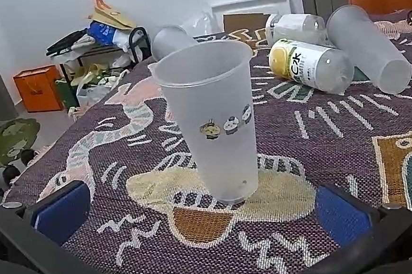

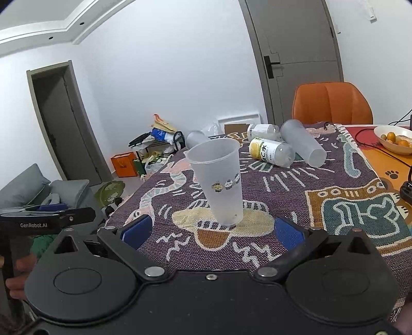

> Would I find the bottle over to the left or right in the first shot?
right
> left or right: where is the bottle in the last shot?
right
